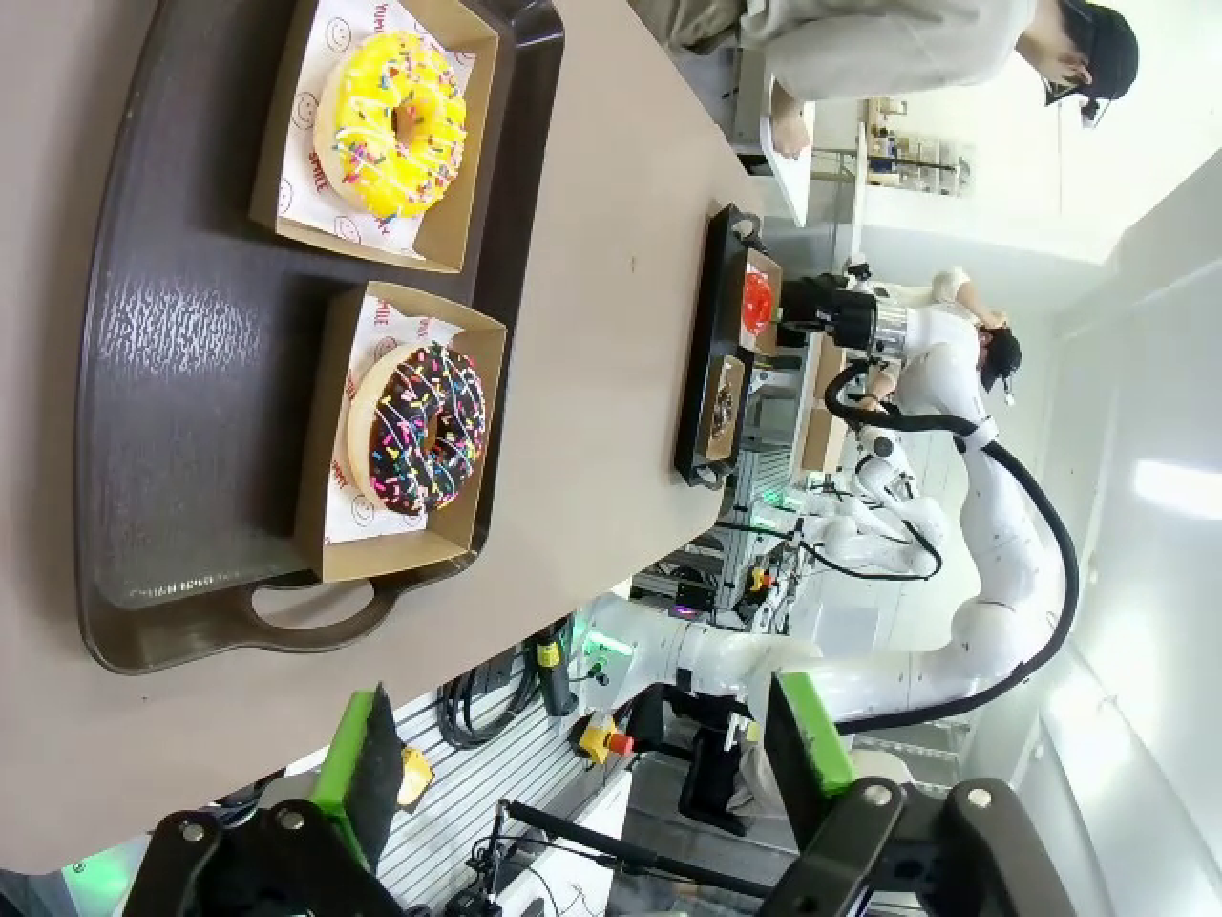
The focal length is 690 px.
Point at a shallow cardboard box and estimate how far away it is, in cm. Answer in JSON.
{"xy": [455, 27], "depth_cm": 31.8}
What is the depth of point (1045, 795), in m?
2.999
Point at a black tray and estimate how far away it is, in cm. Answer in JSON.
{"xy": [718, 306], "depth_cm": 88.4}
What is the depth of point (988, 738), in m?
4.024
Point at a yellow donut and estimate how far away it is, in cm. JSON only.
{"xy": [392, 109], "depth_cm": 28.2}
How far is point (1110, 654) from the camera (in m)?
2.818
